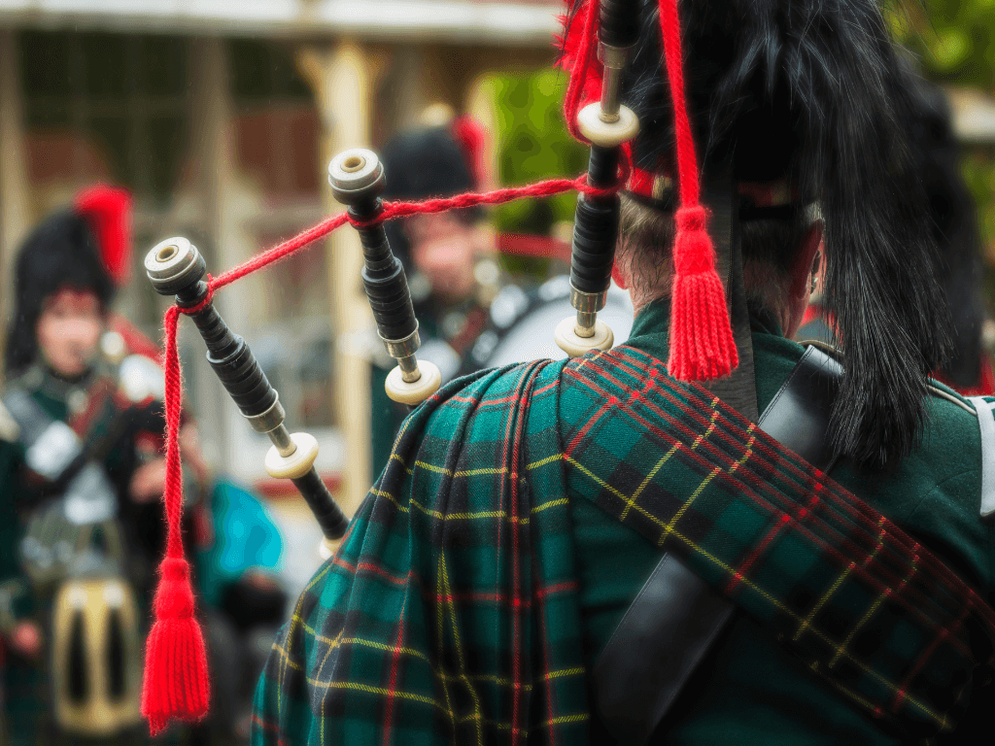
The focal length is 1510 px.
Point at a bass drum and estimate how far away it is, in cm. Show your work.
Pixel: (537, 324)
Edge pixels: (463, 362), (627, 298)
Size in pixels = √((627 - 463)² + (362 - 298)²) = 176 px
True size ≈ 37.1 cm
Distance from the camera = focal length × true size / size in pixels = 1510 × 37.1 / 176 = 318.3 cm
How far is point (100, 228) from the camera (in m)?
4.290
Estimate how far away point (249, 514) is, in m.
4.653
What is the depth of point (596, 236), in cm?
195.3
